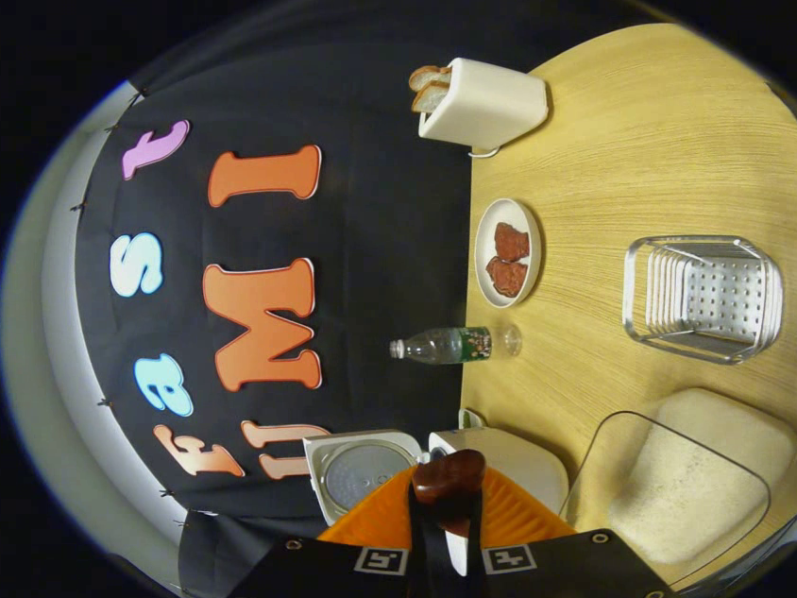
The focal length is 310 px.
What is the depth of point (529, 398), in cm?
52.5
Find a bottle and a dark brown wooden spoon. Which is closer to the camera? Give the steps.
Bottle: pixel (449, 345), depth ≈ 47.8 cm
Dark brown wooden spoon: pixel (449, 476), depth ≈ 10.7 cm
Comparison: 10.7 < 47.8
Answer: dark brown wooden spoon
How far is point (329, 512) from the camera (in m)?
0.456
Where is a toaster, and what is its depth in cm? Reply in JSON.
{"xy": [486, 103], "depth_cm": 29.0}
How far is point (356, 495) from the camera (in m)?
0.492
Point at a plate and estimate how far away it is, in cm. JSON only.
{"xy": [486, 252], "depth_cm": 58.9}
